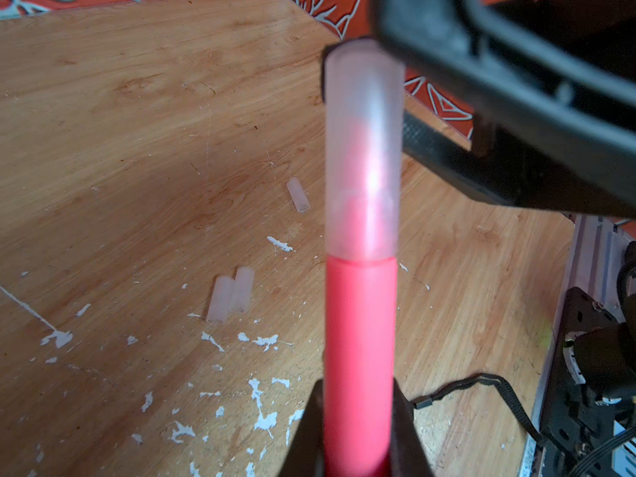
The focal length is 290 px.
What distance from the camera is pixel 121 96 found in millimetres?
358

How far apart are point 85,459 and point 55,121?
0.963ft

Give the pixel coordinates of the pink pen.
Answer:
(359, 338)

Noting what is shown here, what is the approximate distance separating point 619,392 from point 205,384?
15.14 inches

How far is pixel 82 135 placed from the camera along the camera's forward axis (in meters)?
0.323

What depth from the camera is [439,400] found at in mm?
257

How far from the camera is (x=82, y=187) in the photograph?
11.64 inches

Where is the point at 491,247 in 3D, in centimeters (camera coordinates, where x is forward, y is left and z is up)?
(36.7, -23.4, -1.1)

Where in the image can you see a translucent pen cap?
[363,150]

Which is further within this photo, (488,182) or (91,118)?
(91,118)

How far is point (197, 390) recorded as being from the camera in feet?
0.771

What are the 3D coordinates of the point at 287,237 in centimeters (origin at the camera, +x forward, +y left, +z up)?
(31.4, 3.0, 0.2)

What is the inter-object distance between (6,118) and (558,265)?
2.162 ft

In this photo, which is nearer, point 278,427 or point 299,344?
point 278,427

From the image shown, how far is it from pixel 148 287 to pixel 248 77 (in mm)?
305

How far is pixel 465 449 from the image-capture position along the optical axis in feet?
0.809

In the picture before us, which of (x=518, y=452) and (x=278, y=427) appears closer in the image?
(x=278, y=427)

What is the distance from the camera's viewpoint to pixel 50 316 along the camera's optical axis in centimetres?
24.2

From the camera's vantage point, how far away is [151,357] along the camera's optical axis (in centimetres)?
24.0
